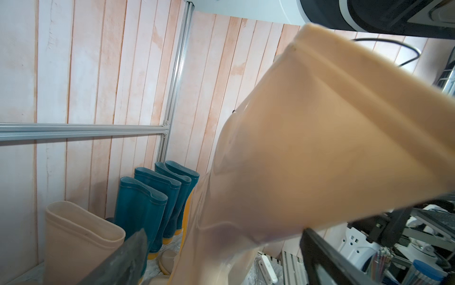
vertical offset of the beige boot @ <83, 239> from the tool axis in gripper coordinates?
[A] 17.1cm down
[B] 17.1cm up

[A] 17.1cm down

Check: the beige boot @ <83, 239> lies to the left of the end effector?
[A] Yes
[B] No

[A] Yes

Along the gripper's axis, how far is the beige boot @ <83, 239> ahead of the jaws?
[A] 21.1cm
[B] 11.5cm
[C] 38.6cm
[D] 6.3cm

[B] 11.5cm

